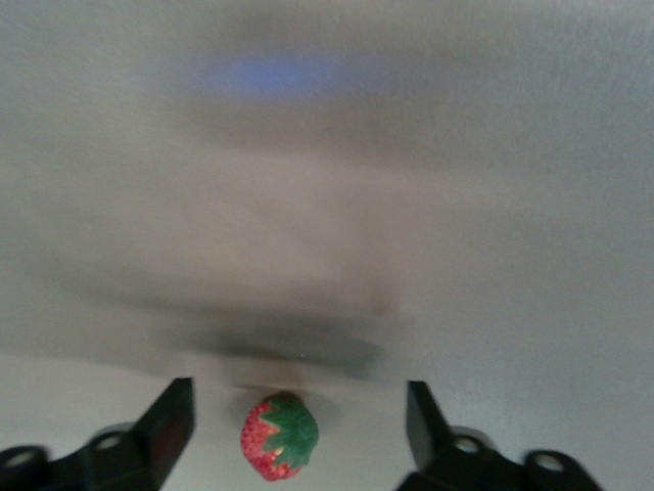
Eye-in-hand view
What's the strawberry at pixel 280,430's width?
roughly 0.030 meters
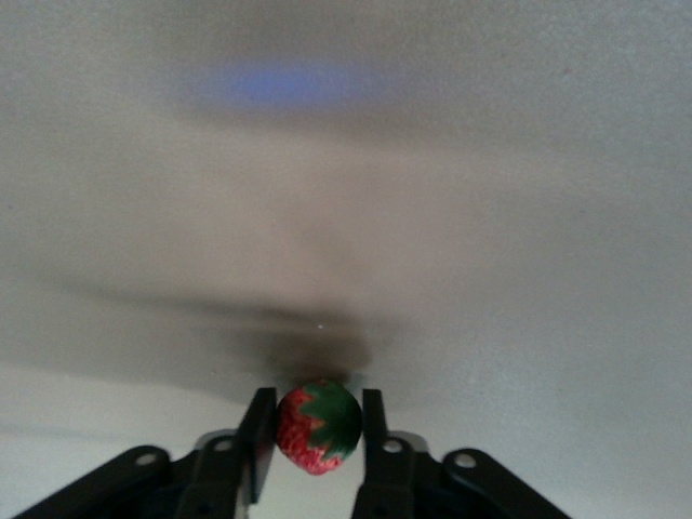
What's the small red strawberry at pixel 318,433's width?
roughly 0.029 meters
